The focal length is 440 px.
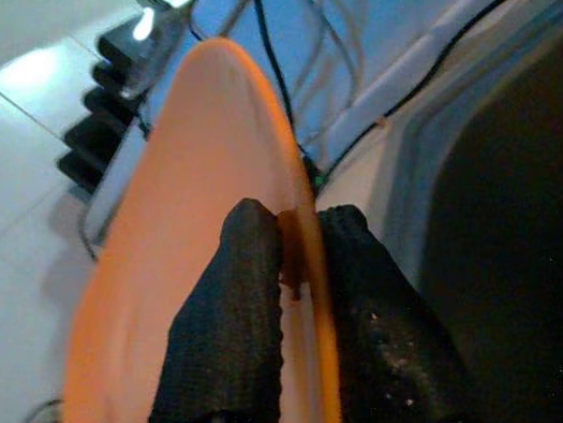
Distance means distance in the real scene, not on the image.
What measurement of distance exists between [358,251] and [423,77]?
1.264 feet

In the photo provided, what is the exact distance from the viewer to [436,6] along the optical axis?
384 millimetres

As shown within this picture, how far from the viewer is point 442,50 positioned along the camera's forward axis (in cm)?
39.6

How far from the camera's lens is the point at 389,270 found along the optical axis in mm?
74

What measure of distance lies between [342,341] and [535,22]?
0.341 meters

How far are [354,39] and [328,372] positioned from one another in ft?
1.340

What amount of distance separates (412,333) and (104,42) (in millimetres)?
647

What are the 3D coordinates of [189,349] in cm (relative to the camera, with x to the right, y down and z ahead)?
(-1.3, 2.0, 6.3)

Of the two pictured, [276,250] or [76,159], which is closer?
[276,250]

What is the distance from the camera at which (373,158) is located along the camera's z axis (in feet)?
1.356

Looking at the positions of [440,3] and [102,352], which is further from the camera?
[440,3]

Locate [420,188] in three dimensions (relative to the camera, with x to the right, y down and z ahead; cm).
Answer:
(9.9, -1.7, 30.9)

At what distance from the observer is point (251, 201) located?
3.51 inches

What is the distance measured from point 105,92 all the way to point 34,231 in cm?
30.6

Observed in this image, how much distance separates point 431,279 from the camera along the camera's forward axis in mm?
257

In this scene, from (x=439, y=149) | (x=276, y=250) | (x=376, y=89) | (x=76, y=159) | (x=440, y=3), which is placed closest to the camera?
(x=276, y=250)

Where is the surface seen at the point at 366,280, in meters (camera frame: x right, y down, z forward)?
(0.014, 0.011, 0.070)

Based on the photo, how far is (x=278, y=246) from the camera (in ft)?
0.264

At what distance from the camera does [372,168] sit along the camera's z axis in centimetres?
40.2

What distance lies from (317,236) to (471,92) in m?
0.303

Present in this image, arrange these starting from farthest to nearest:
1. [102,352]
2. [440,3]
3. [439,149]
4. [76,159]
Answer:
[76,159]
[440,3]
[439,149]
[102,352]

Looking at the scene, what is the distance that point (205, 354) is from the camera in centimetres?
6.0
